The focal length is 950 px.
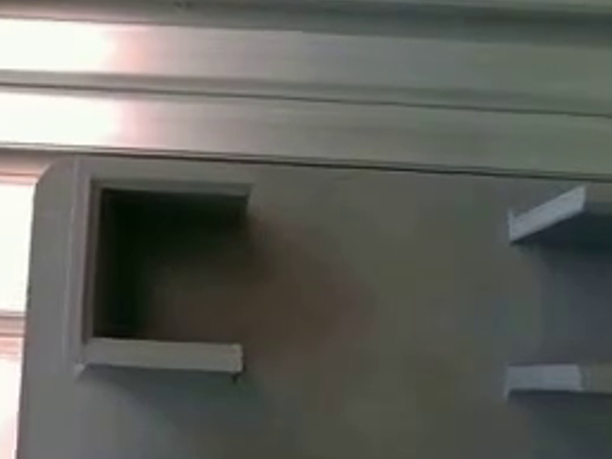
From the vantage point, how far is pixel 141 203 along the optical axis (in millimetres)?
188

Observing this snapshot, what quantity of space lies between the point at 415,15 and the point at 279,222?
0.060m

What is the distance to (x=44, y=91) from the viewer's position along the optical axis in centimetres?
22.1

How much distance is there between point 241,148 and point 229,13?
0.034m

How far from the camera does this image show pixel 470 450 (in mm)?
214

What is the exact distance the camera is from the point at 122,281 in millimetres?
206

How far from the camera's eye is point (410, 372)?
21.5 cm

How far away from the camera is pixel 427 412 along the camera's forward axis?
0.702ft

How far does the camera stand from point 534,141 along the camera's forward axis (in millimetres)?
232

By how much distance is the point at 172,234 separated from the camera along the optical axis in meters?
0.213

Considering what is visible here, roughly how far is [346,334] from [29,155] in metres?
0.085

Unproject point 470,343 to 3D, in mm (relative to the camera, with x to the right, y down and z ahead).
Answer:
(36, 26, 217)

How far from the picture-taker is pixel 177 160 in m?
0.222

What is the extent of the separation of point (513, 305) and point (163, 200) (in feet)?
0.277

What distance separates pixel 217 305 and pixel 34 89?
0.068m

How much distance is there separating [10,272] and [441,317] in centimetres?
9.9

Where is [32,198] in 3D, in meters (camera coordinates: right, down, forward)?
(-0.064, -0.007, 0.216)

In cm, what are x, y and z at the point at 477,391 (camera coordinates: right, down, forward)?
(3.7, 3.6, 21.6)
